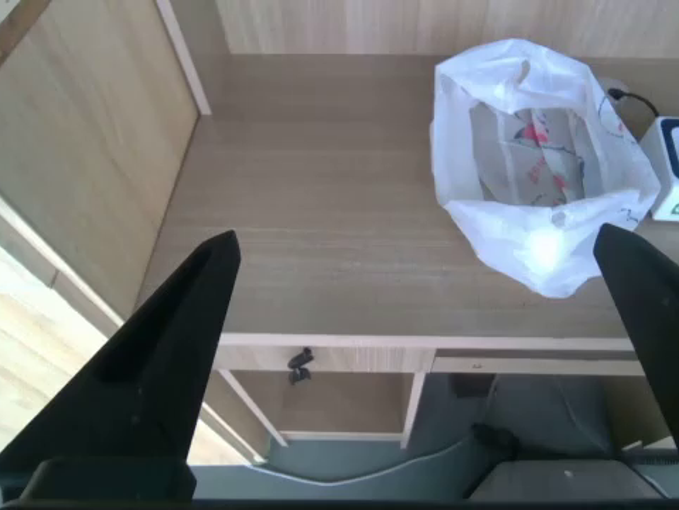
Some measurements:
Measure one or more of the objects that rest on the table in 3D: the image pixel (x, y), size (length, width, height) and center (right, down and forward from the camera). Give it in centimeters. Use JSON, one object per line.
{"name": "white plastic bag", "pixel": [531, 156], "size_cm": [28.8, 23.5, 11.1], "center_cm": [21.7, -10.1, 51.1]}

